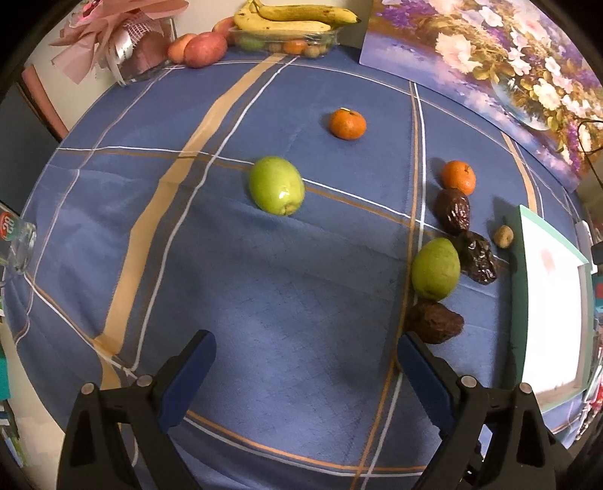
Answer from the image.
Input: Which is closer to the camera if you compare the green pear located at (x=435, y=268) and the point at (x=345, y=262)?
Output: the green pear located at (x=435, y=268)
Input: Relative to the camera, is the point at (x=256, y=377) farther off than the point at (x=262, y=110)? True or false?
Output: false
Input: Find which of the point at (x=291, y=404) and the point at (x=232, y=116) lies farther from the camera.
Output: the point at (x=232, y=116)
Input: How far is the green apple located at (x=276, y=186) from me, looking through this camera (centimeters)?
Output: 15.0 centimetres
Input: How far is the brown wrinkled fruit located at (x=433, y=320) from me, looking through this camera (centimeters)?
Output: 13.4 centimetres
